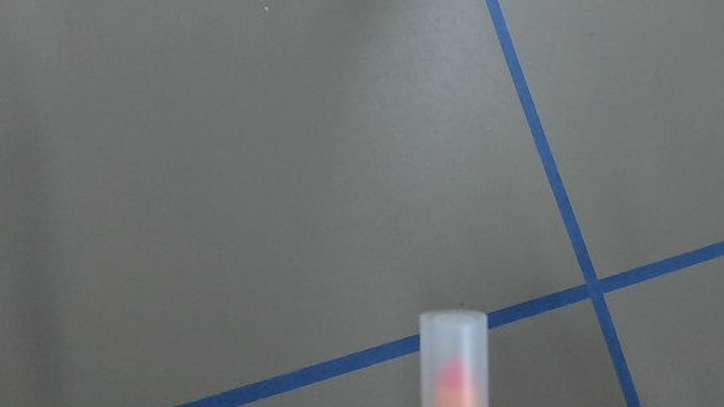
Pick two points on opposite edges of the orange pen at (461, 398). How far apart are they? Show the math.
Actual span: about 1.9 cm
Endpoints: (421, 399), (488, 398)
Span in the image = sqrt((488 - 421)^2 + (399 - 398)^2) = 67 px
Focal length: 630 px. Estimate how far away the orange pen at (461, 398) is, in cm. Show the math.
Distance = focal length * actual span / span in the image = 630 * 1.9 / 67 = 17.9 cm
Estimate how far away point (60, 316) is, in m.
0.36
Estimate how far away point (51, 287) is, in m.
0.37
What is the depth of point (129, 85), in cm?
41.0
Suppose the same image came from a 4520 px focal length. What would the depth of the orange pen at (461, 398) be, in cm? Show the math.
Distance = focal length * actual span / span in the image = 4520 * 1.9 / 67 = 128.2 cm
